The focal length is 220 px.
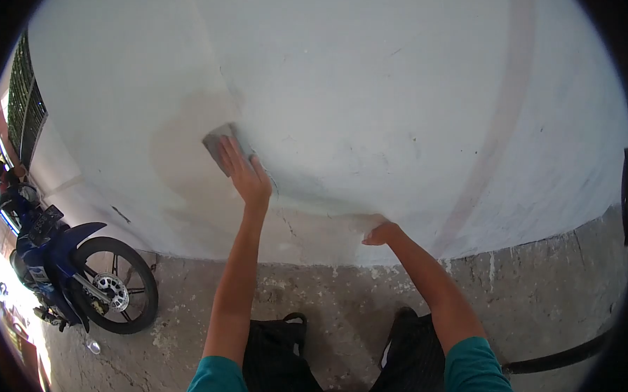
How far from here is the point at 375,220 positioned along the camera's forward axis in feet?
1.949

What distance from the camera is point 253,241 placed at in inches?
15.43

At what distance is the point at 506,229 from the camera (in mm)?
583

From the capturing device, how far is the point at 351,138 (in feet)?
1.263

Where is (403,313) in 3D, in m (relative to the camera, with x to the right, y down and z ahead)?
(0.342, 0.446, 0.684)

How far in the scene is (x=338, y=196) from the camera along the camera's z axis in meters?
0.517

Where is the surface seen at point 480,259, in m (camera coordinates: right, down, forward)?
(0.768, 0.291, 0.739)

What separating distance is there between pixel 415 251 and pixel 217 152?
1.530 ft

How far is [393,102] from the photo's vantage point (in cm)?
31.5

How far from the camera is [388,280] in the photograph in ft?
2.584

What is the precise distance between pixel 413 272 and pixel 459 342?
197 mm

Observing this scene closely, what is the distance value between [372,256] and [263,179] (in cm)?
59.8

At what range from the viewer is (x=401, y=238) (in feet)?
1.546

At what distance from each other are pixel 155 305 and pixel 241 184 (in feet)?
3.130

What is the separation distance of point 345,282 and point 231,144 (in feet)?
2.232

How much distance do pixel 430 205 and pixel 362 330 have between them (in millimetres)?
523

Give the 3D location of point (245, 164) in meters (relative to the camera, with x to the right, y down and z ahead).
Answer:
(-0.139, -0.064, 0.420)

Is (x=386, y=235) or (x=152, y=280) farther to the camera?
(x=152, y=280)

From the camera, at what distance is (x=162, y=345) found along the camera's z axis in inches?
25.91
